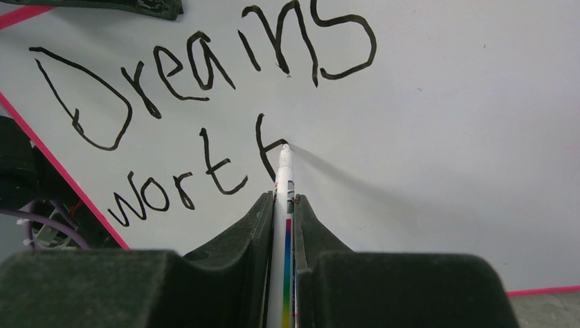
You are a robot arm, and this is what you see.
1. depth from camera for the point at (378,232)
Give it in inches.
8.8
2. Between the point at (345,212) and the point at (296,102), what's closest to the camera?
point at (296,102)
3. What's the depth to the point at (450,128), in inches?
6.9
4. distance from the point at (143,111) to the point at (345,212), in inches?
6.0
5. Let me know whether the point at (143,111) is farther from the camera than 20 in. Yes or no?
No.
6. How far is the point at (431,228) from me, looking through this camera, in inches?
8.5
